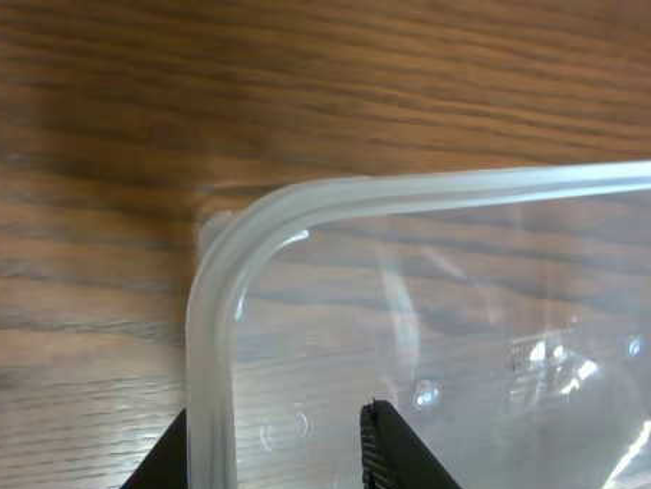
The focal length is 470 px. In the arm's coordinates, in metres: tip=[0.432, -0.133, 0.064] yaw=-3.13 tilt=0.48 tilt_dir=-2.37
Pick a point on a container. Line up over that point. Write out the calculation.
Container: pixel (522, 301)
Spot straight below the gripper: (231, 329)
Offset right in the image ≈ 0.131 m
Offset up in the image ≈ 0.001 m
Image right, in the arm's axes = (cos(yaw), sin(yaw)) = (cos(-3.13), sin(-3.13)) = (-1.000, -0.012)
Image up, in the arm's axes = (-sin(yaw), cos(yaw)) = (0.012, -1.000)
Move = offset right * image right + offset up * image up = 0.131 * (-1.000, -0.012) + 0.001 * (0.012, -1.000) = (-0.131, -0.003) m
Target = tip + move = (0.432, -0.133) + (-0.131, -0.003) = (0.301, -0.136) m
Length of the move = sqrt((-0.131)^2 + (-0.003)^2) = 0.131 m
Lined up before the move (within 0.02 m)? 0.131 >= 0.02, so no
